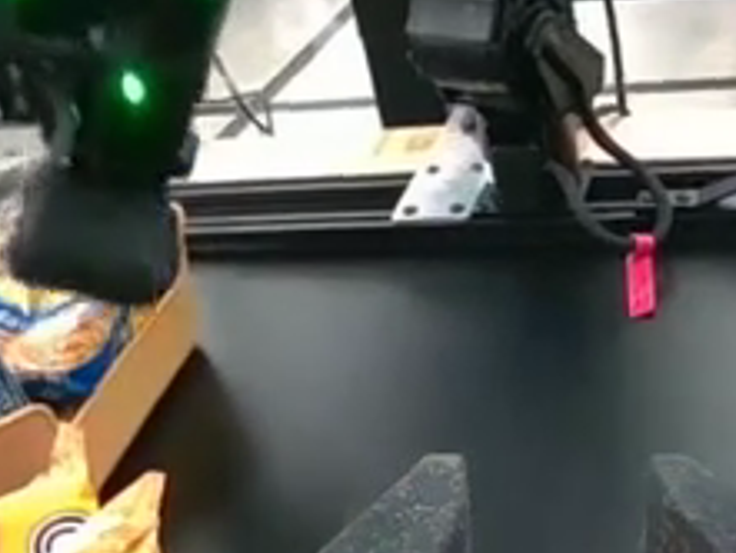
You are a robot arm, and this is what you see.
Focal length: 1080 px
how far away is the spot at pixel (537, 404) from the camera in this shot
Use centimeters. Approx. 50.8 cm
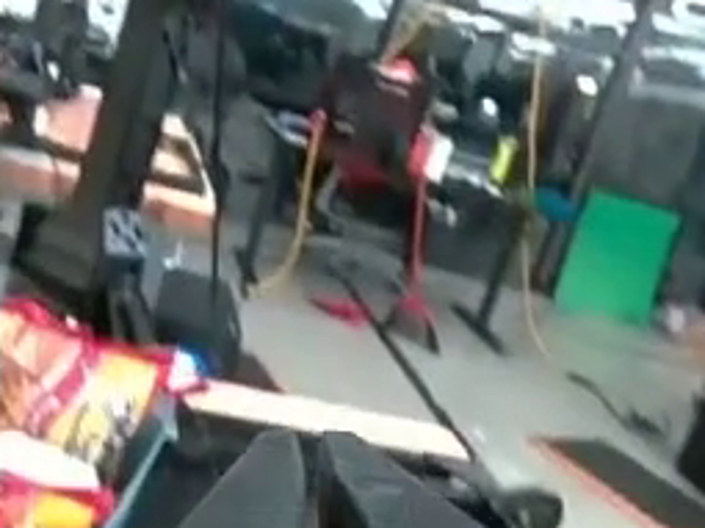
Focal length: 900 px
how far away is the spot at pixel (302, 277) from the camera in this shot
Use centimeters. Approx. 464.2 cm
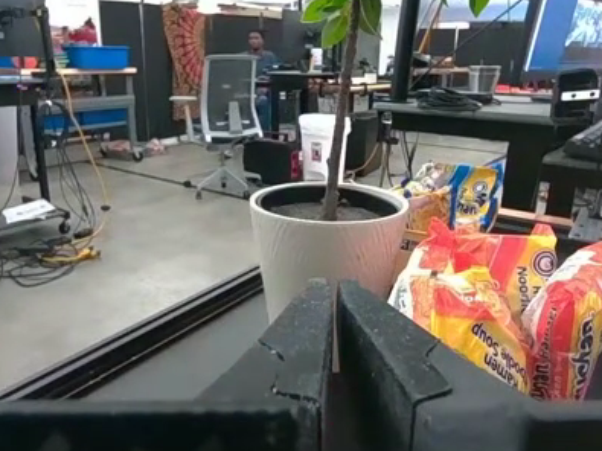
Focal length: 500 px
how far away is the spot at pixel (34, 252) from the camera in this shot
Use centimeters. Approx. 286.3 cm
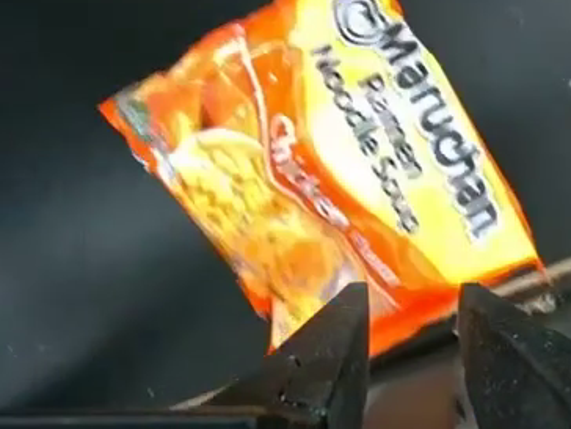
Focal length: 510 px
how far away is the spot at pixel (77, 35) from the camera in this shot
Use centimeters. Approx. 22.2 cm
